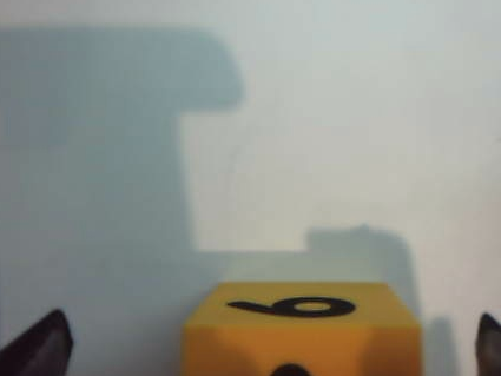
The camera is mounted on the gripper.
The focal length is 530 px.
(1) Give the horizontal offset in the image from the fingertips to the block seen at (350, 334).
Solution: Right by 1.5 cm
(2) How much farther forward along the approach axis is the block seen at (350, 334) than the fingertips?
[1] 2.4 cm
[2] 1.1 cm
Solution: [2] 1.1 cm
